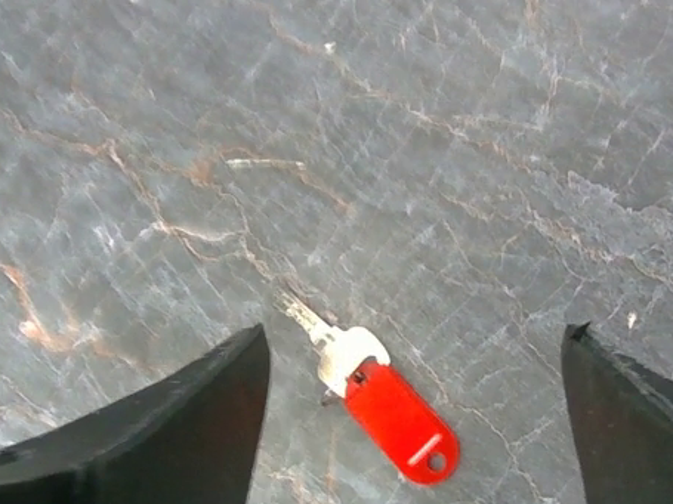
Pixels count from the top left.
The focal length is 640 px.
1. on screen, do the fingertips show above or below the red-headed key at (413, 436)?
above
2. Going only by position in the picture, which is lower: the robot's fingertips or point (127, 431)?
point (127, 431)
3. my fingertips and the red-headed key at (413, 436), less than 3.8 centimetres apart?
no
